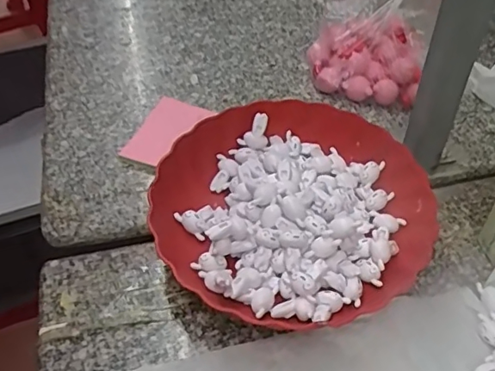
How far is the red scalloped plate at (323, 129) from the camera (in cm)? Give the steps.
Edges: (147, 213), (438, 213)
True size ≈ 26.6 cm
Size in pixels = 438 − 147 = 291 px
Focal length ≈ 530 px
Distance from the camera = focal length × true size ÷ size in pixels = 530 × 26.6 ÷ 291 = 48.4 cm
